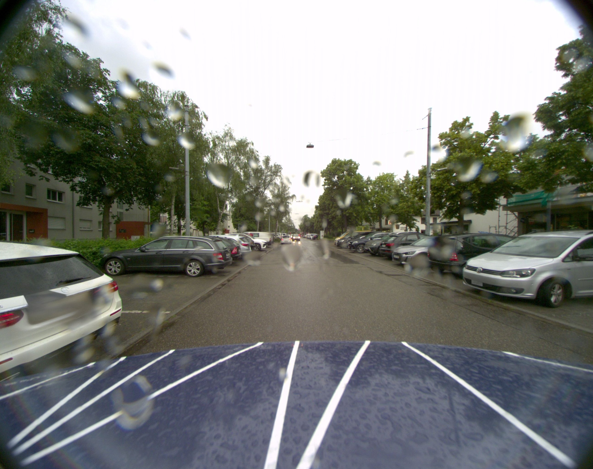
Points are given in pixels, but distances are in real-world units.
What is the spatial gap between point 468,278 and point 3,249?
12791mm

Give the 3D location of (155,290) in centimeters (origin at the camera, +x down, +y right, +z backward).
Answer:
(161, -431, -631)

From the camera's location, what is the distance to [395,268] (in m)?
10.2

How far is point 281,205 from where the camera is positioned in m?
39.4

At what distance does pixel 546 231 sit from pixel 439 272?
59.7 ft

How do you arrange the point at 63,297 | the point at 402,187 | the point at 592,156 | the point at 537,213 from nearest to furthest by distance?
1. the point at 63,297
2. the point at 592,156
3. the point at 537,213
4. the point at 402,187

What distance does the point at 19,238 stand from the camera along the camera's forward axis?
15168 mm

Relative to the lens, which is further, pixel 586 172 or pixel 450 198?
pixel 450 198

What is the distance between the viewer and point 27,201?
697 inches

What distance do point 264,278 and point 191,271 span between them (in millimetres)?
2595

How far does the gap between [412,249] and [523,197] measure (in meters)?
16.1

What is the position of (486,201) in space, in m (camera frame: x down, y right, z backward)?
(-2.86, 15.44, -17.05)

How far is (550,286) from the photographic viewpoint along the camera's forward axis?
443 cm

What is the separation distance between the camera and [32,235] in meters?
15.4

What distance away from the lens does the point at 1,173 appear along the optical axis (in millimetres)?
6801

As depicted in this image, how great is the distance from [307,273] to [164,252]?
547 cm

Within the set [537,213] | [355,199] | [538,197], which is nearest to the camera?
[538,197]

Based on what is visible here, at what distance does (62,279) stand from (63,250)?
6728mm

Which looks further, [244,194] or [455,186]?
[244,194]

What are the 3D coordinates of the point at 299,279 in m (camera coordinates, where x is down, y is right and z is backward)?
(1.58, 0.06, -7.62)

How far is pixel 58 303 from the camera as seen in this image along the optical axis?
2248 millimetres

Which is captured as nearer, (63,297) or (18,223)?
(63,297)

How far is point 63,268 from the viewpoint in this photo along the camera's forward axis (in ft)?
8.32
